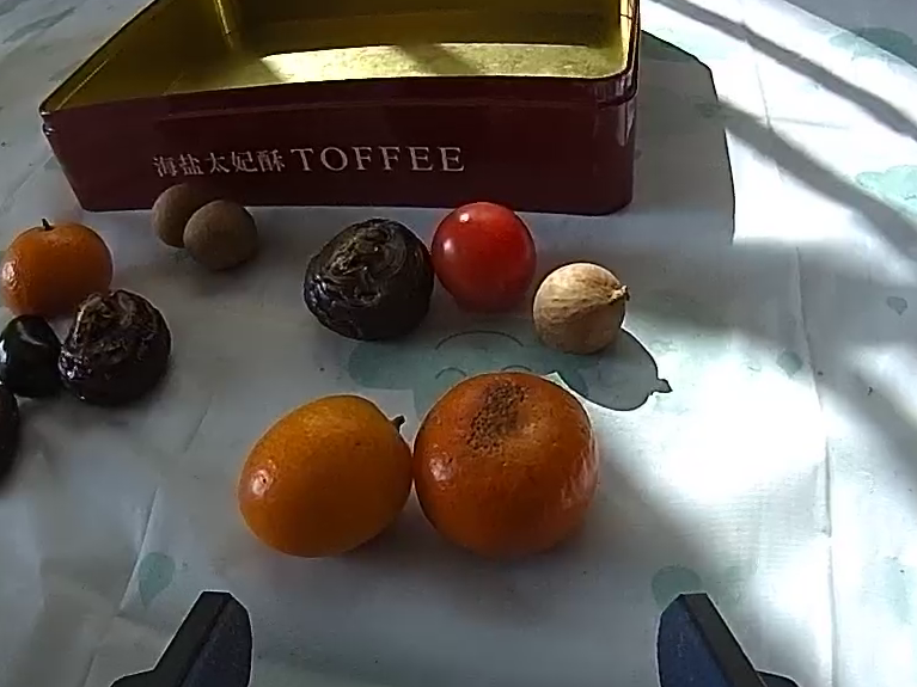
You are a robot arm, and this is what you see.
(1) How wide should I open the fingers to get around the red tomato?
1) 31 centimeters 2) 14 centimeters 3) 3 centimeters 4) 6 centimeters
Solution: 3) 3 centimeters
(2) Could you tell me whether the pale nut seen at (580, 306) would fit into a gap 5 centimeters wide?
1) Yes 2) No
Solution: 1) Yes
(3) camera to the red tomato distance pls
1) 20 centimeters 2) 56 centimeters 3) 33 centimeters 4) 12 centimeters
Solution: 1) 20 centimeters
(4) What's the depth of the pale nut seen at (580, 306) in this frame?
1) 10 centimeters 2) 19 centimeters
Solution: 2) 19 centimeters
